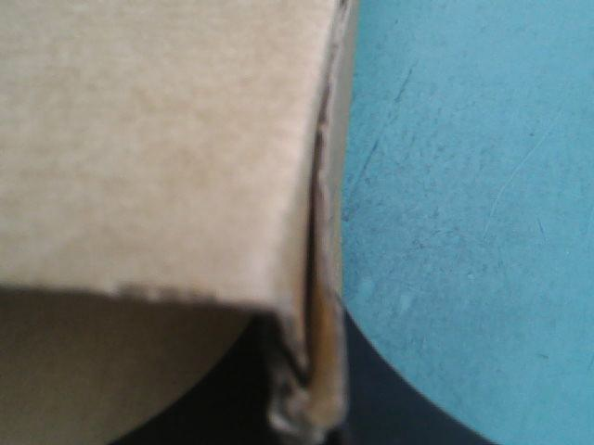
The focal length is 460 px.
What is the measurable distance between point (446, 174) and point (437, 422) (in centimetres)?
20.4

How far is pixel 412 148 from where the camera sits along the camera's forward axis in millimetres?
261

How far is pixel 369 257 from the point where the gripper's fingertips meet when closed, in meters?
0.13

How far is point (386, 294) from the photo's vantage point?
9.31 inches

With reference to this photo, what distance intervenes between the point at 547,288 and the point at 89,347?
228 mm

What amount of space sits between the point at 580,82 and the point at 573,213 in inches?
3.18

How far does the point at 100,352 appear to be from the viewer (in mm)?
226

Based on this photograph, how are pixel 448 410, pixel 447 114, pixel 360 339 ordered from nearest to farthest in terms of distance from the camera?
pixel 360 339, pixel 448 410, pixel 447 114

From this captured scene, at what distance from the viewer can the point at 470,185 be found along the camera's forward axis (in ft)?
0.83

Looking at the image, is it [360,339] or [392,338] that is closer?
[360,339]

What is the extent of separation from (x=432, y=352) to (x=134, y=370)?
0.14 m

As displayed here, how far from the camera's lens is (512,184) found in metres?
0.25

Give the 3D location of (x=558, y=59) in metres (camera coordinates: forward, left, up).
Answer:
(0.271, -0.153, 0.083)

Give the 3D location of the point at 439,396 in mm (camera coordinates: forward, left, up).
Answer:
(218, -68, -92)

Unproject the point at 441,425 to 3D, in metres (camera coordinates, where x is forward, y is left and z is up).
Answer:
(0.065, -0.020, -0.032)

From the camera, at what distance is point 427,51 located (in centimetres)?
28.1

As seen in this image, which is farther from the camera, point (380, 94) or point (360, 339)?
point (380, 94)

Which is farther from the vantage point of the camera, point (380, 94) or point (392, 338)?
point (380, 94)

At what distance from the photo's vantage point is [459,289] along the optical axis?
234 millimetres

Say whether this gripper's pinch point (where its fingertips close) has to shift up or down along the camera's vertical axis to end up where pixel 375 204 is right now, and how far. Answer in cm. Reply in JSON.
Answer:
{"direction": "up", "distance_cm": 3.0}

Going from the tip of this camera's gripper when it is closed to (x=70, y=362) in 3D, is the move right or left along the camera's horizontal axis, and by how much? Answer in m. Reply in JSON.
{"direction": "left", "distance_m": 0.112}

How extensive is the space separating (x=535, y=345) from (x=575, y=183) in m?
0.09

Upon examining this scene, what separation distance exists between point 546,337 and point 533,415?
1.43 inches

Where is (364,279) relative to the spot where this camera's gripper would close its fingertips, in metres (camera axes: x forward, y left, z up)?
(0.118, -0.034, -0.009)

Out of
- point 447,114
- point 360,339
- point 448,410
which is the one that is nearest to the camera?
point 360,339

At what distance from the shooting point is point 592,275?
0.23 meters

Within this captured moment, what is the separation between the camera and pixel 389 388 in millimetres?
76
